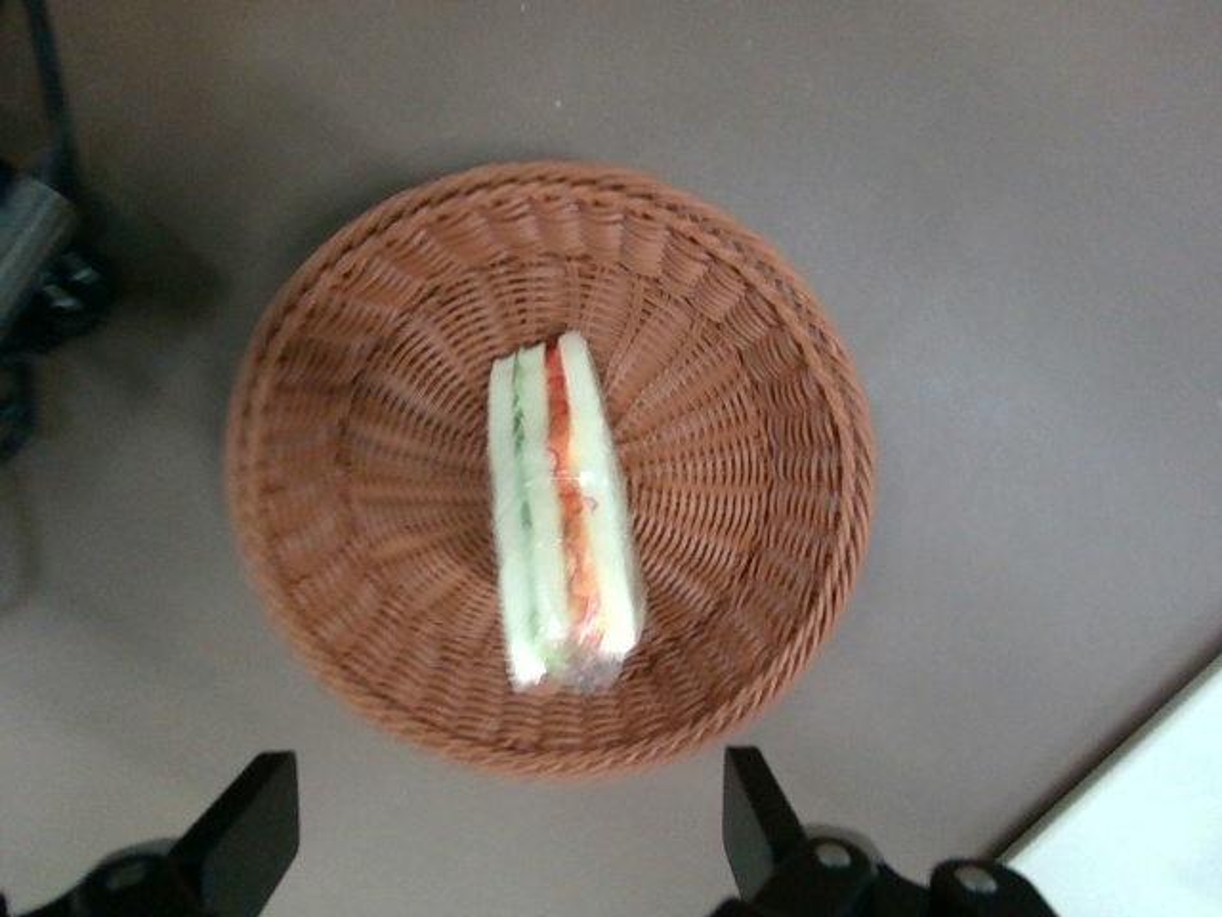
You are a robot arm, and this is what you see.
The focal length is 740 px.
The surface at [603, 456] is 6.3 centimeters above the work surface.
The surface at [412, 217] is 4.7 centimeters above the work surface.
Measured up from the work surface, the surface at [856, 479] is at 4.2 centimeters.
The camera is 37.5 centimeters above the work surface.
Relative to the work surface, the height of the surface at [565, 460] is 6.9 centimeters.
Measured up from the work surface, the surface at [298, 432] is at 3.5 centimeters.
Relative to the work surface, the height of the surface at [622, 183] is 4.3 centimeters.
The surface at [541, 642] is 10.6 centimeters above the work surface.
